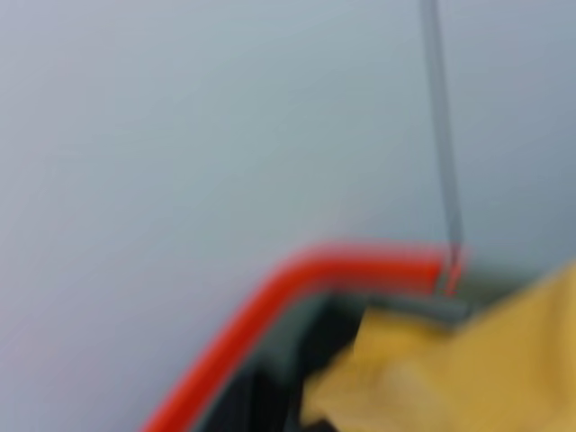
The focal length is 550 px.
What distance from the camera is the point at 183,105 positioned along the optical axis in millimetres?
271

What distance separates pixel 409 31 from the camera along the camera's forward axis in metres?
0.393

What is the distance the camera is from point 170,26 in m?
0.258

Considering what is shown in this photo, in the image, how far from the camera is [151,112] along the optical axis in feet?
0.852

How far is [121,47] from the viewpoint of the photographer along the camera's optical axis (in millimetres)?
243

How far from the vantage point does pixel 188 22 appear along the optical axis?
0.264m

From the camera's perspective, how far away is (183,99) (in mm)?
271

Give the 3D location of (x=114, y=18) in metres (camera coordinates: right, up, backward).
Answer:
(-0.072, 0.086, -0.238)

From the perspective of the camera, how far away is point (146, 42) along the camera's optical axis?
0.251 m

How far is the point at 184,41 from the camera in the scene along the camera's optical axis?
0.870ft
